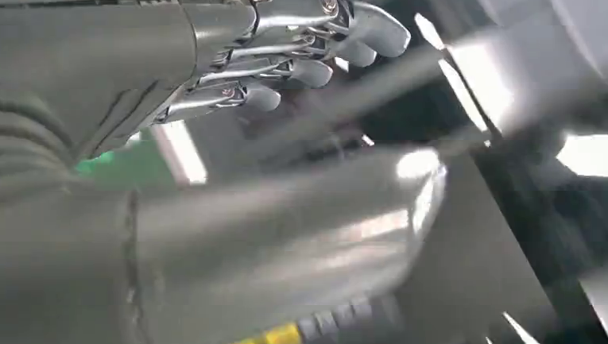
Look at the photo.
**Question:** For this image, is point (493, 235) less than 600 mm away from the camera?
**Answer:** Yes

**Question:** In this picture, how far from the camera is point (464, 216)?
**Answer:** 305 mm

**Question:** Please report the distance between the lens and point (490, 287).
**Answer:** 307 mm

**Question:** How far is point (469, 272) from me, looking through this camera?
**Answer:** 305 mm

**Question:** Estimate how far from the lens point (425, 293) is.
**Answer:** 303 mm

